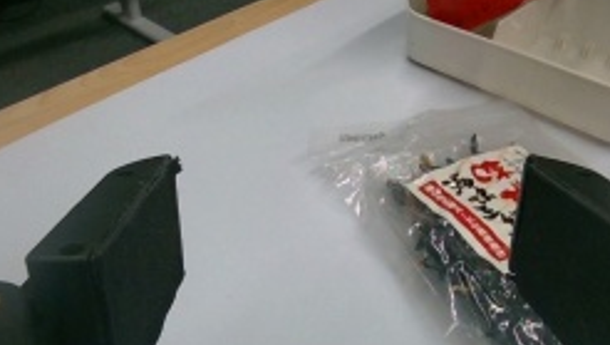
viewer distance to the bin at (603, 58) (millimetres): 509
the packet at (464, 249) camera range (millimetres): 300
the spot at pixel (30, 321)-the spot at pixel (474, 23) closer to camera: spot at pixel (30, 321)
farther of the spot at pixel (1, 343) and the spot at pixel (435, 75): spot at pixel (435, 75)
